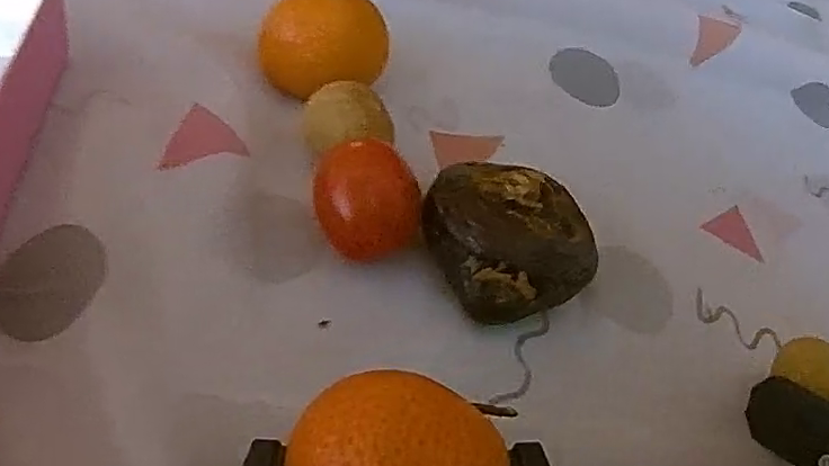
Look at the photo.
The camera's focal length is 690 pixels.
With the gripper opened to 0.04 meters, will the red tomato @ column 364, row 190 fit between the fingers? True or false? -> True
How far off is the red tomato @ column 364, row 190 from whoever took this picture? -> Approximately 0.161 meters
